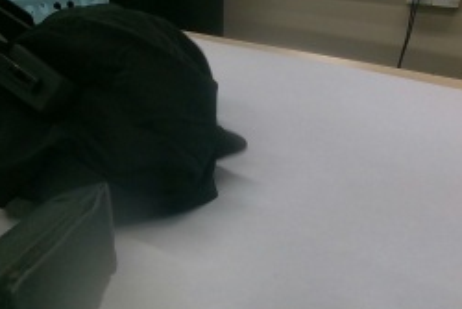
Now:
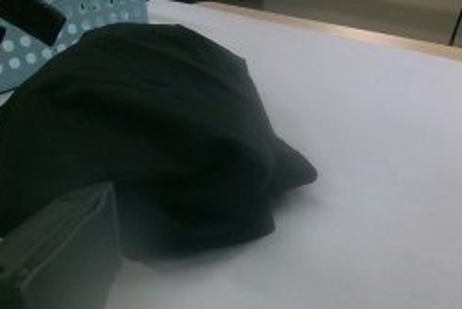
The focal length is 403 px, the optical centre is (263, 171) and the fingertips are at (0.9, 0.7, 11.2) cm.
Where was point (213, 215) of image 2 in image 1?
[158, 188]
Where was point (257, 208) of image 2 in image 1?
[202, 179]
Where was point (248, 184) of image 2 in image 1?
[193, 162]
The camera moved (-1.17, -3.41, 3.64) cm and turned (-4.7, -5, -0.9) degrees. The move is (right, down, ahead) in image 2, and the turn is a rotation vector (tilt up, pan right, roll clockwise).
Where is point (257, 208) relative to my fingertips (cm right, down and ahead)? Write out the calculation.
Same point in image 1: (202, 179)
Lens distortion: small
Without the rotation = (202, 179) rotated by (4.7, 5, 0.9) degrees = (238, 145)
Shift in y = 145 - 208 = -63 px
Pixels from centre = 145 - 171 = -26 px
Depth = (focal length * move down - pixels from centre * move ahead) / shift = (403 * (-3.41) - (-26) * 3.64) / (-63) = (-1374.23 - (-94.64)) / (-63) = -1279.59 / (-63) = 20.3 cm
Right of the camera = (x - centre x) * depth / focal length = (257 - 263) * 20.3 / 403 = -0.3 cm
Down from the camera = (y - centre y) * depth / focal length = (208 - 171) * 20.3 / 403 = 1.9 cm
From the fingertips = (right, down, depth) - fingertips = (-0.3, 1.9, 20.3) - (0.9, 0.7, 11.2) = (-1.2, 1.2, 9.1) cm
Between the fingers? no
